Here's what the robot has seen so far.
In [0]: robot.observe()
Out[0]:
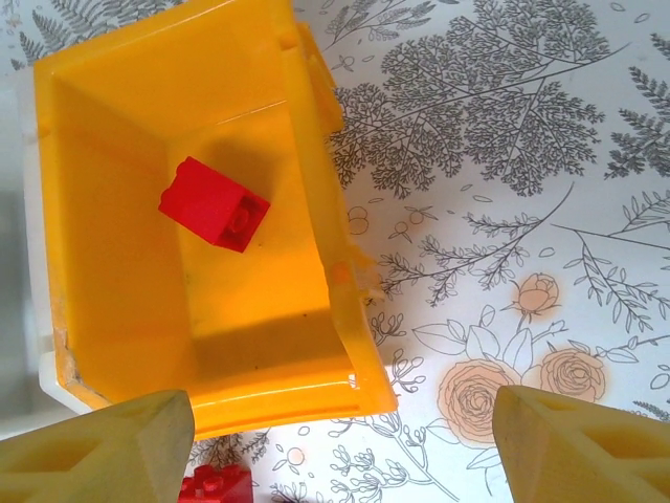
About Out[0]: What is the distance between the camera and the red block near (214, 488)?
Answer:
19.1 cm
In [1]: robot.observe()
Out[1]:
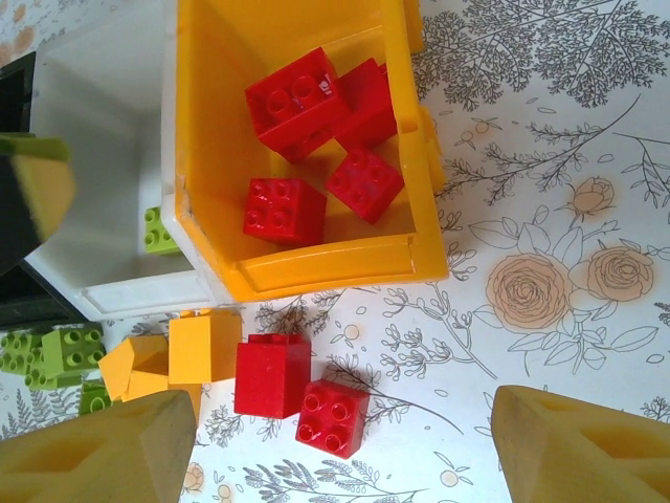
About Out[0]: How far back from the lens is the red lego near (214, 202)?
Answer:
19.8 cm
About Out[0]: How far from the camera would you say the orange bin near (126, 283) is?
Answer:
18.9 cm
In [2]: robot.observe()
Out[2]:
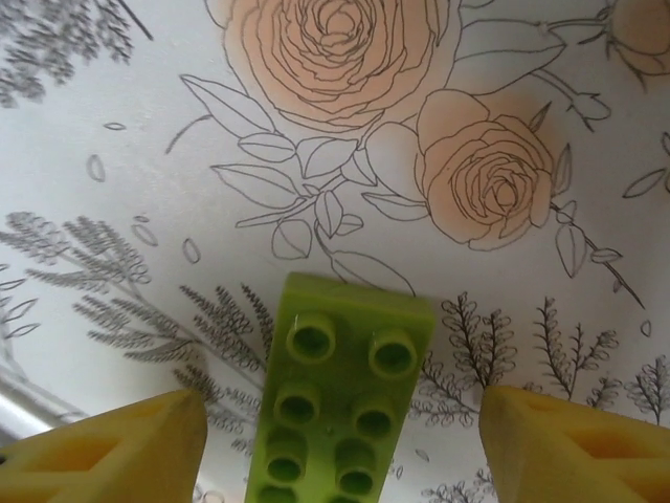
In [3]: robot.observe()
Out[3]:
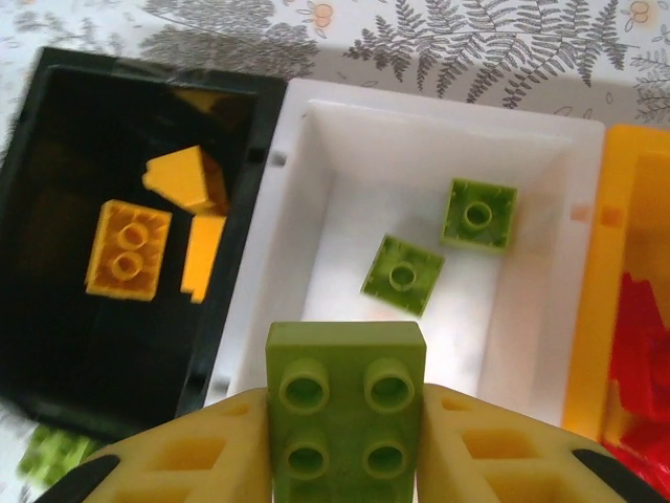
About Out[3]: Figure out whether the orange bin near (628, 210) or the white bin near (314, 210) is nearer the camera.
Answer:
The orange bin
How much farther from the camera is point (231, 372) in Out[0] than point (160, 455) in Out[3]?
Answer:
15.3 cm
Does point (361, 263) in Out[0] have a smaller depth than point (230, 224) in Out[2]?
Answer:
No
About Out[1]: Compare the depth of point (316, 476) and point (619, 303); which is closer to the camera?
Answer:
Point (619, 303)
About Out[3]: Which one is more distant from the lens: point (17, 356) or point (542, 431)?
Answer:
Point (17, 356)
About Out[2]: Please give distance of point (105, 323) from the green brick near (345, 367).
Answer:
5.6 cm
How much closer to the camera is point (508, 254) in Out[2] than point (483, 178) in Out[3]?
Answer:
10.8 cm
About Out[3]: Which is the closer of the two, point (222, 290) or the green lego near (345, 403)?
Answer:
The green lego near (345, 403)
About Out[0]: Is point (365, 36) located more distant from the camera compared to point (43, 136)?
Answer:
Yes
